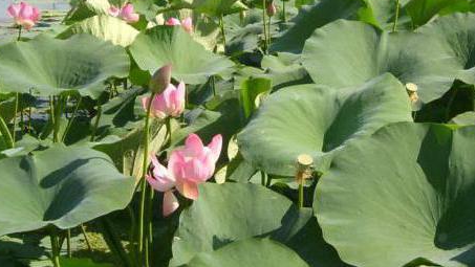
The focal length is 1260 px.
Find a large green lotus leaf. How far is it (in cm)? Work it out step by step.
Position in the image: (320, 123)
Endpoints: (240, 148), (406, 93)
Apparent span = √((406 − 240)² + (148 − 93)²) = 175 px
Actual span ≈ 42.3 cm
Distance from the camera = focal length × actual span ÷ apparent span = 1260 × 42.3 ÷ 175 = 304.6 cm
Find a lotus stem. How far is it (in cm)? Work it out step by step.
Position in the image: (145, 172)
Endpoints: (141, 251), (153, 92)
Apparent span = √((153 − 141)² + (251 − 92)²) = 159 px
Actual span ≈ 36.3 cm
Distance from the camera = focal length × actual span ÷ apparent span = 1260 × 36.3 ÷ 159 = 287.7 cm
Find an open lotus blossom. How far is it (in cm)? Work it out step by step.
Position in the image: (185, 171)
Endpoints: (162, 212), (219, 134)
Apparent span = √((219 − 162)² + (212 − 134)²) = 97 px
Actual span ≈ 20.9 cm
Distance from the camera = focal length × actual span ÷ apparent span = 1260 × 20.9 ÷ 97 = 271.5 cm
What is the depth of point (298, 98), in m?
3.097
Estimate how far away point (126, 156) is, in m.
3.273
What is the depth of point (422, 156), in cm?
276.3
